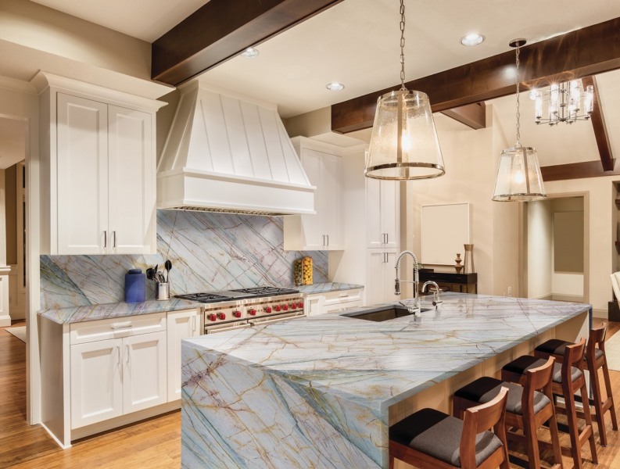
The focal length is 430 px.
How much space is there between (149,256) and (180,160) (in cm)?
94

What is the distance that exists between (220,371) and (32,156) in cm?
241

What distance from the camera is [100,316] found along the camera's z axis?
3045 millimetres

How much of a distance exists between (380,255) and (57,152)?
3636 millimetres

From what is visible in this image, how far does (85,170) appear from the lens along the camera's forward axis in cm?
320

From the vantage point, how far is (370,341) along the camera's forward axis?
221cm

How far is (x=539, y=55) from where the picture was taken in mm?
3268

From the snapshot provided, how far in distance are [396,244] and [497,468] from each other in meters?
3.98

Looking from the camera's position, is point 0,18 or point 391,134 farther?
point 0,18

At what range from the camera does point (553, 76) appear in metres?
3.22

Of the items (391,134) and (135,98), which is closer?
(391,134)

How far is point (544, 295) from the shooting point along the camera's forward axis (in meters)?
10.4

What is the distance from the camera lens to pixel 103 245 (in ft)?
10.7

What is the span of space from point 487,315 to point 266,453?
1.80m

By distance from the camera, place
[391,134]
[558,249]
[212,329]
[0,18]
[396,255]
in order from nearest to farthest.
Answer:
[391,134]
[0,18]
[212,329]
[396,255]
[558,249]

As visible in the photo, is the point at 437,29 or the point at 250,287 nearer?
the point at 437,29

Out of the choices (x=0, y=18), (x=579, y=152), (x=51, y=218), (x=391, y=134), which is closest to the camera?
(x=391, y=134)

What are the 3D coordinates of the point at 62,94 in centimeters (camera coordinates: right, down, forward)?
(-179, -101, 309)

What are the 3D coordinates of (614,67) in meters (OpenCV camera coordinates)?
(2.20, -1.21, 3.09)

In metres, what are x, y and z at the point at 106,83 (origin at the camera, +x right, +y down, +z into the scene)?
(-1.51, -1.13, 3.19)

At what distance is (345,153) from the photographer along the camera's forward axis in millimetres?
5367

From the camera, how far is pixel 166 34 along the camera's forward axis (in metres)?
3.10

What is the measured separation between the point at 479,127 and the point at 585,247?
3.35 meters
